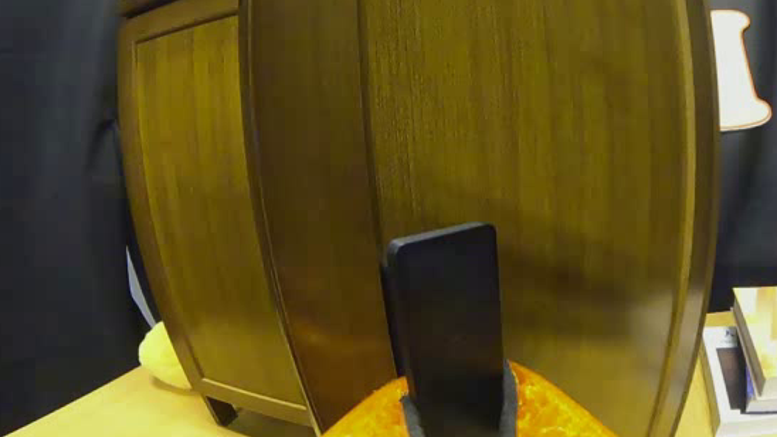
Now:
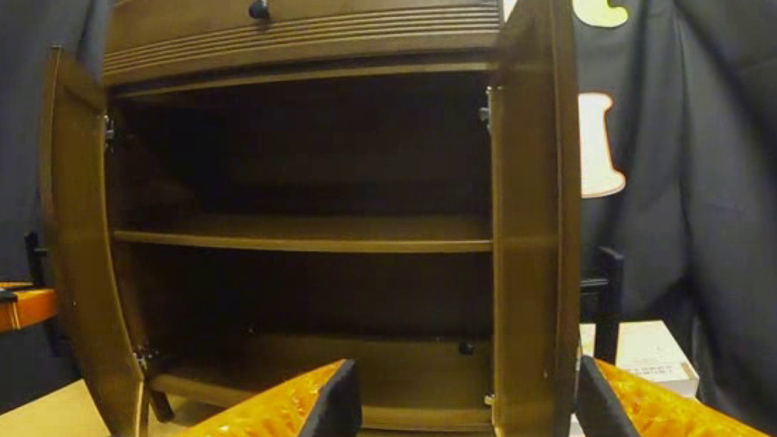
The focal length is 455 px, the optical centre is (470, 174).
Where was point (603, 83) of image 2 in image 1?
[734, 0]
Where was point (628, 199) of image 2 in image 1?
[771, 134]
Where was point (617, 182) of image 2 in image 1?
[762, 112]
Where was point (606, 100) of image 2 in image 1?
[741, 18]
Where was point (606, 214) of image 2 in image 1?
[746, 151]
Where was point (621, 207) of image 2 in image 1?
[763, 144]
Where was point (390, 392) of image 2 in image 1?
hidden
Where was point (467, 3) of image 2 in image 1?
out of view
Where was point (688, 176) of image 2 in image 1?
out of view
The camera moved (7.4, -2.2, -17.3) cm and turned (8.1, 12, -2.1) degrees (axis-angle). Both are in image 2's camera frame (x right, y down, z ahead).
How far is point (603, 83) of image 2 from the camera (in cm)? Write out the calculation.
Same point in image 1: (734, 0)
Lens distortion: too large to triangulate
Depth ≈ 127.9 cm
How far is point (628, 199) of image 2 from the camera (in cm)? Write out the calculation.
Same point in image 1: (771, 134)
Lens distortion: too large to triangulate
Depth ≈ 124.9 cm
